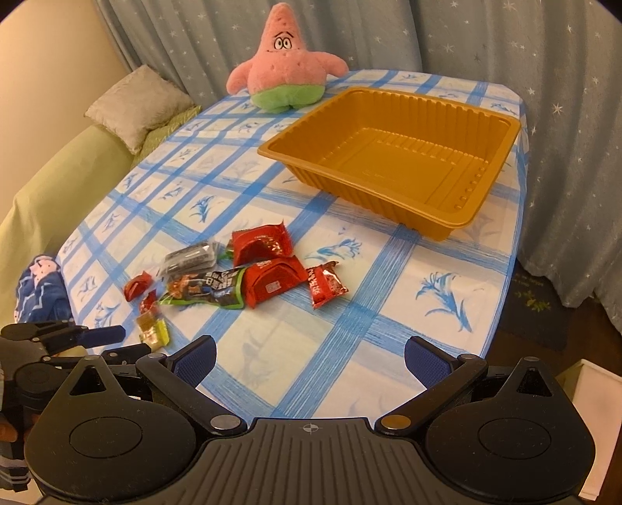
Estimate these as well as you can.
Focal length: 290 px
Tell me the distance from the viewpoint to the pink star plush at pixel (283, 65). 46.1 centimeters
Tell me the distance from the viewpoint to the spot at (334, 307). 25.8 centimeters
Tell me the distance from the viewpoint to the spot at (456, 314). 22.0 centimeters
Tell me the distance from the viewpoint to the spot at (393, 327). 23.1 centimeters
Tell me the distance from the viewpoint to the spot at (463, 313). 21.8 centimeters
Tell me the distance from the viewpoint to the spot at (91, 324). 33.3 centimeters
